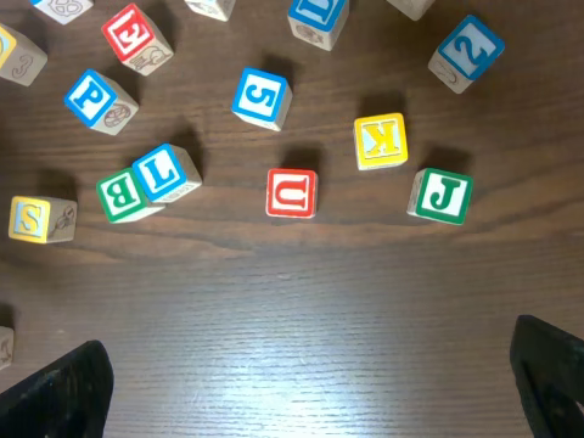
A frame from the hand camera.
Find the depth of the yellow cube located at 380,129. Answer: 244 mm
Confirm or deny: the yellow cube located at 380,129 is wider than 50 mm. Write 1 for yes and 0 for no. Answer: 0
